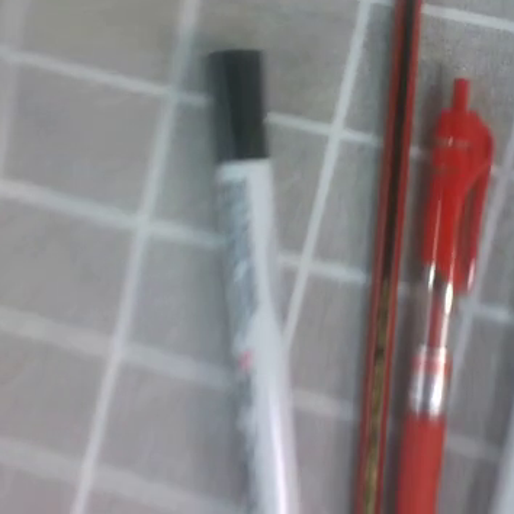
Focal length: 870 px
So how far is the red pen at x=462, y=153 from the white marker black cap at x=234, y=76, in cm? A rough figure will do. 7
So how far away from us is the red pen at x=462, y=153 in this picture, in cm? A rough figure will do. 24
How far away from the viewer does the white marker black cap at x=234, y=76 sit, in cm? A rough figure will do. 24
